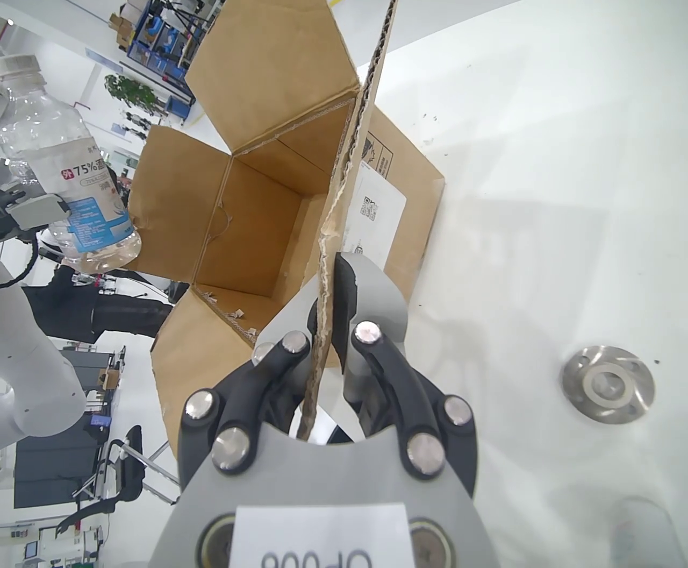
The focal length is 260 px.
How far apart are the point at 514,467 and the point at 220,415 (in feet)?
0.84

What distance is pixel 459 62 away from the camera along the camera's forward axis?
323 millimetres

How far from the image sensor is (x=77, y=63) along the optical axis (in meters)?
4.23

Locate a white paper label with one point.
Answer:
[377,215]

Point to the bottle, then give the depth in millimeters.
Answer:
[70,177], 201 millimeters

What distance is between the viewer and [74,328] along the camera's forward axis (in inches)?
53.91

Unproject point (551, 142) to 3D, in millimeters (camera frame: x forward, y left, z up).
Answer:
(230, -208, 127)

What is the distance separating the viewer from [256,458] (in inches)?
2.20

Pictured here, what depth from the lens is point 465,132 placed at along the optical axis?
29.9cm

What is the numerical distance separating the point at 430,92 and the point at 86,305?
192.9 cm

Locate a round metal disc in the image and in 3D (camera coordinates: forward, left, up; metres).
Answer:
[607, 382], at (0.162, -0.191, -0.075)

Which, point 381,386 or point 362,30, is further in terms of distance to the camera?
point 362,30

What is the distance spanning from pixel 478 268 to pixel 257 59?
297mm

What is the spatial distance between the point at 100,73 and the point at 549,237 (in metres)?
7.28

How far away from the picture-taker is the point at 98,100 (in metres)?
4.68

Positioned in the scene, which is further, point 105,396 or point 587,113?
point 105,396

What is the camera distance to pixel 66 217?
0.684 feet

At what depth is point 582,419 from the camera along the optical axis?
0.18 meters

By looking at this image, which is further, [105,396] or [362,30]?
[105,396]

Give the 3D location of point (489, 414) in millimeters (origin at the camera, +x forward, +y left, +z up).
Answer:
(224, -140, -127)
